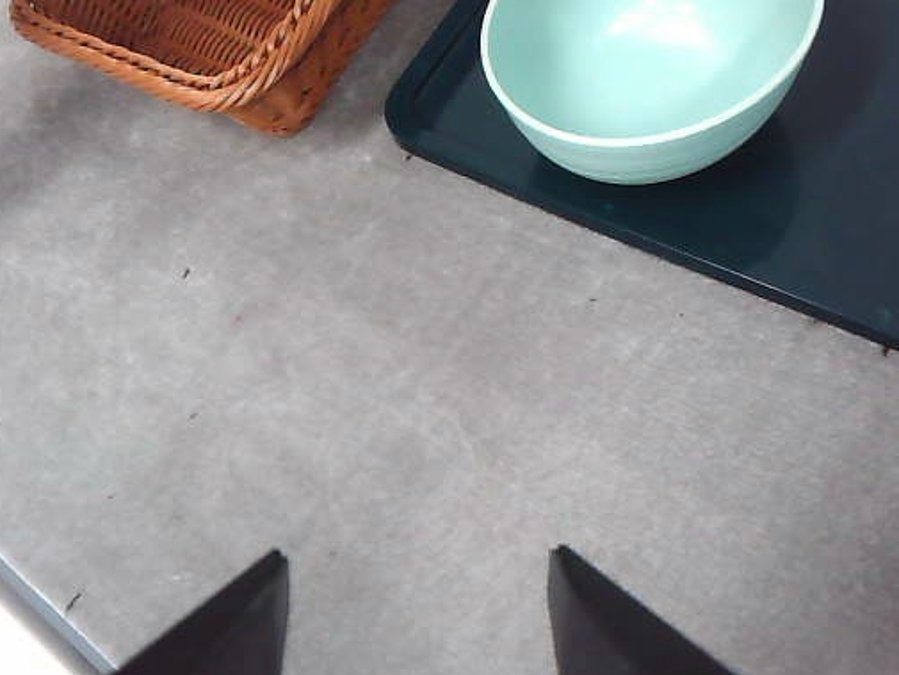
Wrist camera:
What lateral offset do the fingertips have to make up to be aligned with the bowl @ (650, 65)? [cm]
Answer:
Right 10.1 cm.
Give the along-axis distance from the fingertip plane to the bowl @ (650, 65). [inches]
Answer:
10.6 in.
